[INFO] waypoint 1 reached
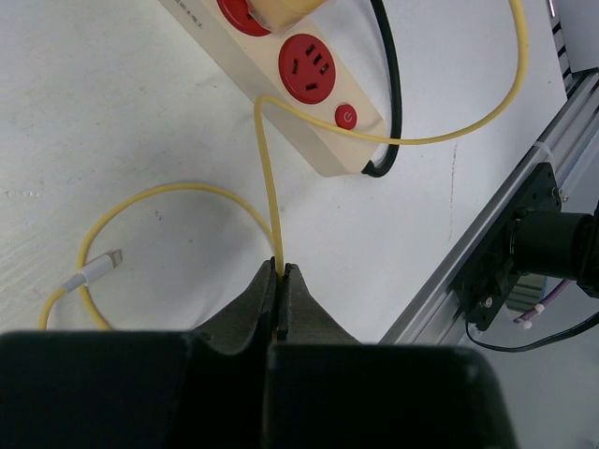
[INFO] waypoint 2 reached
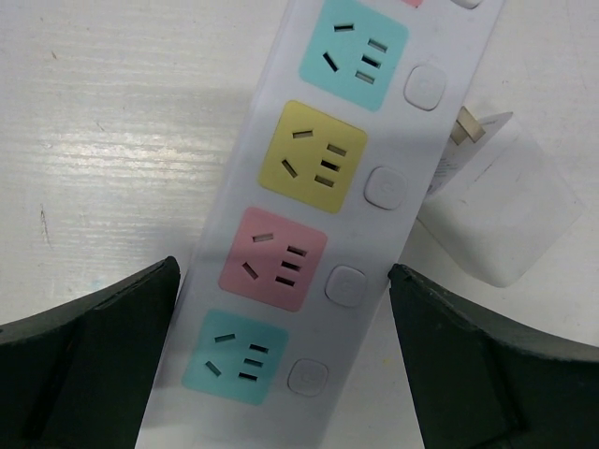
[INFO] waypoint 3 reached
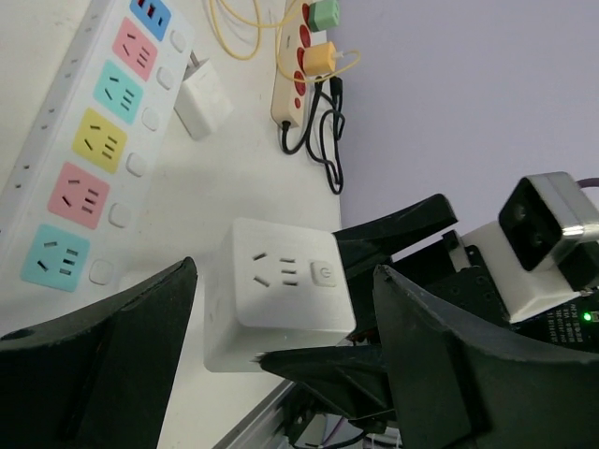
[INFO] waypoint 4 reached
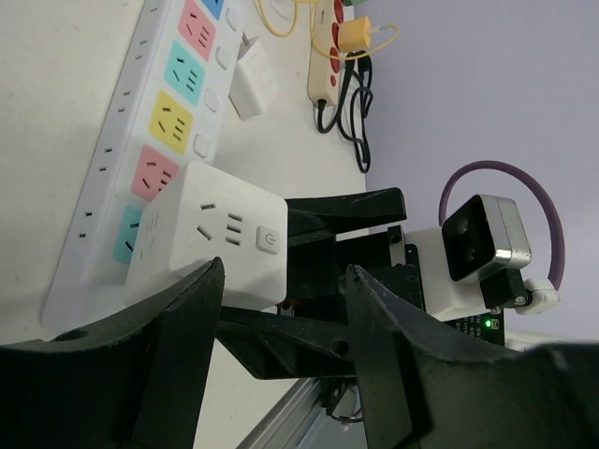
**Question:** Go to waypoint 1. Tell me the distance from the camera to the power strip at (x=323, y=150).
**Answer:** 8.5 inches or so.

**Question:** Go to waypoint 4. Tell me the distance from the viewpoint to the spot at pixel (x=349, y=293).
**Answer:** I'd say 5.4 inches.

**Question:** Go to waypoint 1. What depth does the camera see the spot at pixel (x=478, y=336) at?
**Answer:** About 14.3 inches from the camera.

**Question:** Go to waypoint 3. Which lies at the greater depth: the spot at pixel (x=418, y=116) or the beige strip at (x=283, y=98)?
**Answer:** It would be the spot at pixel (x=418, y=116).

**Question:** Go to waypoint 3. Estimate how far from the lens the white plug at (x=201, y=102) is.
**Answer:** 13.5 inches.

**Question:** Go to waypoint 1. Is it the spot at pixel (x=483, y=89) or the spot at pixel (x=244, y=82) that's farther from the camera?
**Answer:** It would be the spot at pixel (x=483, y=89).

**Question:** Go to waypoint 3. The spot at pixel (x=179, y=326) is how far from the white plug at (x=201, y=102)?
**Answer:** About 10.5 inches apart.

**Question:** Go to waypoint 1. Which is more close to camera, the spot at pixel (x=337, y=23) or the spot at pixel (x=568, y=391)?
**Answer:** The spot at pixel (x=337, y=23) is in front.

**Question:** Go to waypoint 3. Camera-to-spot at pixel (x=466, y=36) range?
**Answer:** Its depth is about 27.5 inches.

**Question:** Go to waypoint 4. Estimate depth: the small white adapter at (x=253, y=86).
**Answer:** 13.5 inches from the camera.

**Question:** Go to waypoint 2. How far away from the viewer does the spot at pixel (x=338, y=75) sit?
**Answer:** Approximately 5.0 inches.

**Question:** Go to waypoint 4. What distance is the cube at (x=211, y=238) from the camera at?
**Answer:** 6.2 inches, roughly.

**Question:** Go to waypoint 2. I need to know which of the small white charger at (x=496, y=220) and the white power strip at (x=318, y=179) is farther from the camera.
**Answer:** The small white charger is further.

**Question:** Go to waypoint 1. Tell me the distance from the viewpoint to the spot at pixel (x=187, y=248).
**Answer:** Around 7.8 inches.

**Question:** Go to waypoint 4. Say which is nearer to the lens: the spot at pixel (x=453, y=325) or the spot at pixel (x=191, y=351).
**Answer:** Going with the spot at pixel (x=191, y=351).

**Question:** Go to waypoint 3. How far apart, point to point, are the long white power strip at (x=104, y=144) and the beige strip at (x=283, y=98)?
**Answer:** About 12.6 inches.

